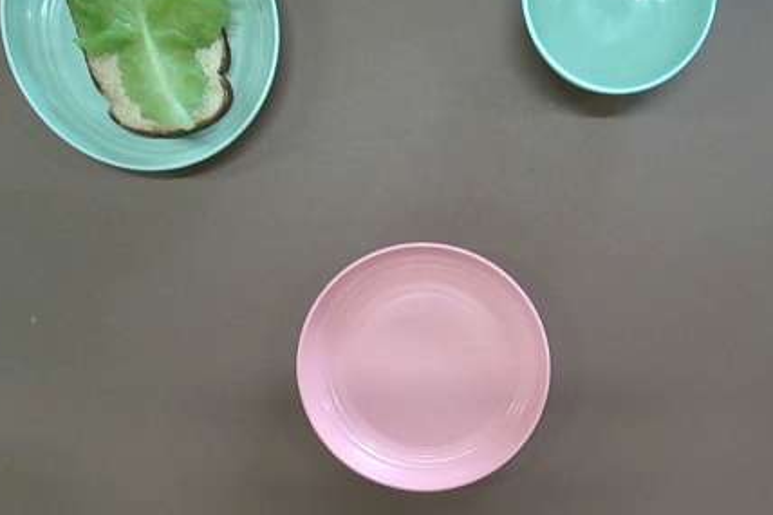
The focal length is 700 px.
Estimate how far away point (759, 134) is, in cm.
54.3
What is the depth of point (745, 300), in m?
0.566
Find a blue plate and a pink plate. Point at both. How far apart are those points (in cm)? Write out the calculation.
Blue plate: at (38, 31), depth ≈ 51.1 cm
Pink plate: at (423, 356), depth ≈ 57.0 cm
Difference in the image plane ≈ 36.8 cm
Depth difference = 57.0 − 51.1 = 5.9 cm
Straight-line distance = √(difference in the image plane² + depth difference²) = √(36.8² + 5.9²) = 37.3 cm
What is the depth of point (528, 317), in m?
0.544
